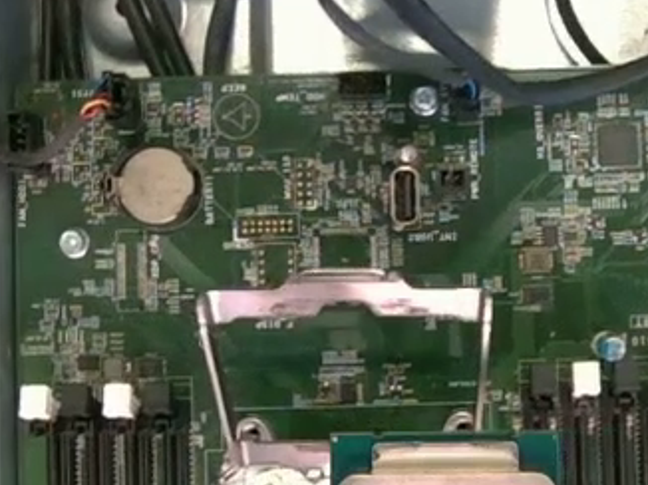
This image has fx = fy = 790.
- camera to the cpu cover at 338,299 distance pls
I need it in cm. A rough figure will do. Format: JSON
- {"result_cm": 21}
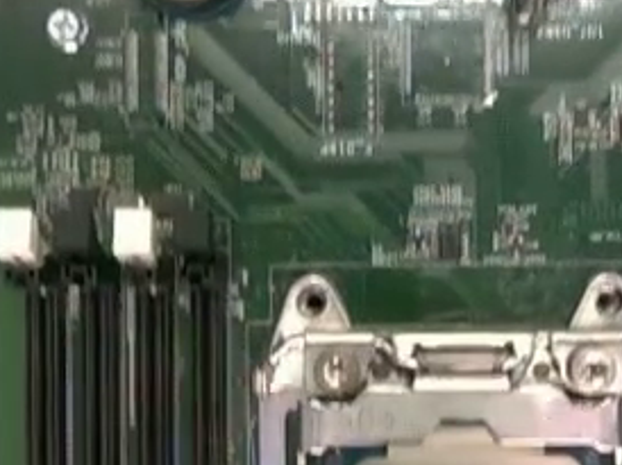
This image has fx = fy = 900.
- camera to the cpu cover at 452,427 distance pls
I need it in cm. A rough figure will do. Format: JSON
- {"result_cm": 16}
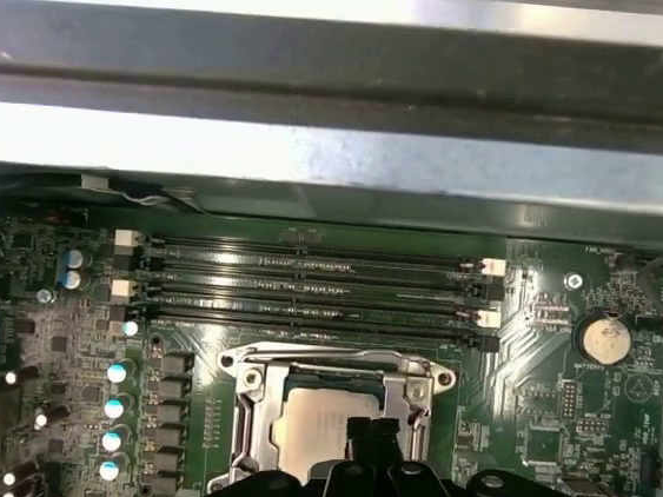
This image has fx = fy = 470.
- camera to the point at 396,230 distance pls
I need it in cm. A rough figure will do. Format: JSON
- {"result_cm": 20}
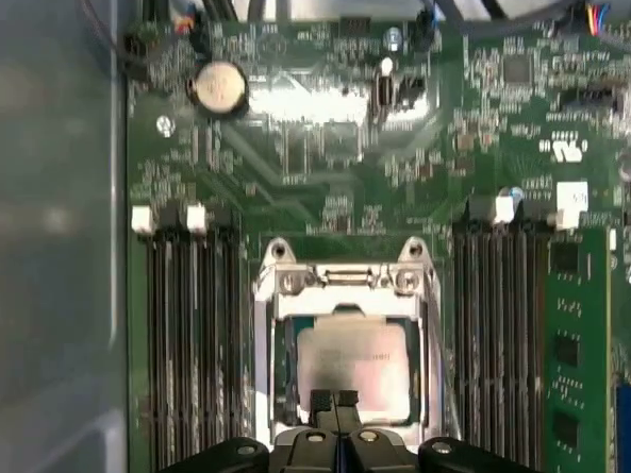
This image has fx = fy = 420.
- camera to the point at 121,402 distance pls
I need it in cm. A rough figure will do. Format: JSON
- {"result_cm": 17}
